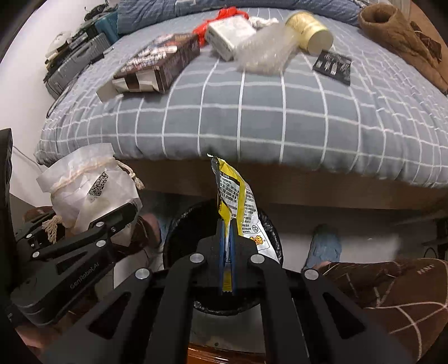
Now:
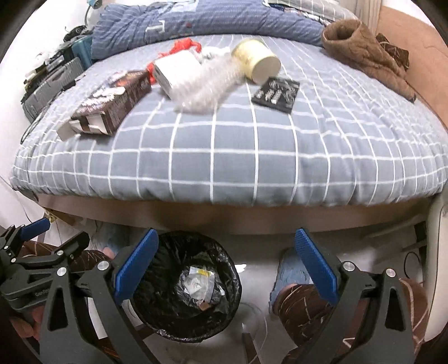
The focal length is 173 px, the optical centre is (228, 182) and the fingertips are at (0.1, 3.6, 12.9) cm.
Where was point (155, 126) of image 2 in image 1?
[218, 84]
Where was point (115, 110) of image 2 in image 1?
[168, 68]
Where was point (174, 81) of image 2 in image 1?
[233, 42]
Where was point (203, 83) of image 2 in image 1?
[266, 45]
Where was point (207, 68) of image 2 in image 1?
[266, 33]
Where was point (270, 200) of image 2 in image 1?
[334, 165]
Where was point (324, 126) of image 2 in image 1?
[377, 102]
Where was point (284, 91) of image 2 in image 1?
[338, 64]
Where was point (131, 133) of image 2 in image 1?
[189, 90]
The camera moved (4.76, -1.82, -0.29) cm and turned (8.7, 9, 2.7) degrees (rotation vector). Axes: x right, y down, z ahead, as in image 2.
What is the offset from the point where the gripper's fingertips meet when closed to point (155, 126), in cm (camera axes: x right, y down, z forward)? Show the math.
In image 1: (218, 84)
Lens distortion: too large to triangulate
Estimated depth ≈ 20.9 cm
Right of the camera ≈ -9.8 cm
Down from the camera ≈ -7.5 cm
Offset = (right, down, depth) - fingertips = (-9.8, -7.5, 20.9) - (0.1, 3.6, 12.9) = (-9.9, -11.1, 8.0) cm
Between the fingers? no
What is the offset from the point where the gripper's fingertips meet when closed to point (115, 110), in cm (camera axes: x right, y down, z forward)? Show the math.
In image 1: (168, 68)
Lens distortion: too large to triangulate
Estimated depth ≈ 19.9 cm
Right of the camera ≈ -16.7 cm
Down from the camera ≈ -10.6 cm
Offset = (right, down, depth) - fingertips = (-16.7, -10.6, 19.9) - (0.1, 3.6, 12.9) = (-16.8, -14.2, 7.0) cm
Between the fingers? no
